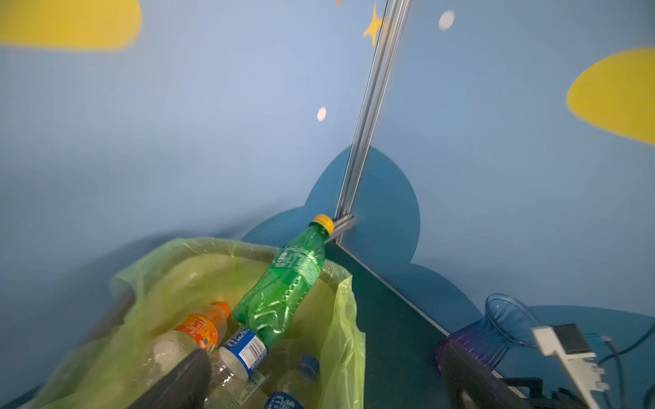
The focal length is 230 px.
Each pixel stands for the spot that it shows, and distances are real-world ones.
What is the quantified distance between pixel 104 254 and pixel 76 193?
90 mm

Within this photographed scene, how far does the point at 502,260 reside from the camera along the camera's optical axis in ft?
1.58

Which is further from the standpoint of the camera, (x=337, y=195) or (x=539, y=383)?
(x=337, y=195)

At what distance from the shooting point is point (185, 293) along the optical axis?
0.29 meters

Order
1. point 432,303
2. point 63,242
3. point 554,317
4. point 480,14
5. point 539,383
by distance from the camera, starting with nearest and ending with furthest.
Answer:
point 63,242 → point 539,383 → point 480,14 → point 554,317 → point 432,303

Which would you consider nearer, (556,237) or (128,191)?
(128,191)

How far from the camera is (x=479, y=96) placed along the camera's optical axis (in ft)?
1.40

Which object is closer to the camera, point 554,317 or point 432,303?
point 554,317

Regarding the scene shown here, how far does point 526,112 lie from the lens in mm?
388

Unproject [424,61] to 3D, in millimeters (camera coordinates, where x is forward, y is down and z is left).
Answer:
(467, -295, -203)

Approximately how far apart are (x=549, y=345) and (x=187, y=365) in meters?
0.39

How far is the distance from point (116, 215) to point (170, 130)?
0.393 feet

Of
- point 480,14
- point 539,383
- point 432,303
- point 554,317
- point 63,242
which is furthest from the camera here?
point 432,303

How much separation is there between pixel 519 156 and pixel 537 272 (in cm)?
21.6

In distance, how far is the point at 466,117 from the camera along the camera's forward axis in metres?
0.45

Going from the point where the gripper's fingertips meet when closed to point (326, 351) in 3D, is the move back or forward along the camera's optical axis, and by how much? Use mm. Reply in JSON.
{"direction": "forward", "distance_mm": 170}

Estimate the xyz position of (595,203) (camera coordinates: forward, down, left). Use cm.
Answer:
(36.6, -2.0, -43.4)

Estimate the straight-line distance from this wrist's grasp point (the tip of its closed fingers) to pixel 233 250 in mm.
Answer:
236

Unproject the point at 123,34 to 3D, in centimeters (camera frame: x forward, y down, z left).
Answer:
(21.4, -15.9, 18.8)

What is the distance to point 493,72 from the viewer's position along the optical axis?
0.40 m

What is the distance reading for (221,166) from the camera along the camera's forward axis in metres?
0.36

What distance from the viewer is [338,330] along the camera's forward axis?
0.25 metres

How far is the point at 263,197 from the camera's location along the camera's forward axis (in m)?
0.47

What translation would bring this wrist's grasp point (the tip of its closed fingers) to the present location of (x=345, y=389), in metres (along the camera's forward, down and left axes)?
(0.112, 0.096, -0.020)

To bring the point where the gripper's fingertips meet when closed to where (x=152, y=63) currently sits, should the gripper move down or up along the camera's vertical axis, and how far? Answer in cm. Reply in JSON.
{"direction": "up", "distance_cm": 20.0}

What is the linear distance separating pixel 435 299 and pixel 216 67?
0.68m

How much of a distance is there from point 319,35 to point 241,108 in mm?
172
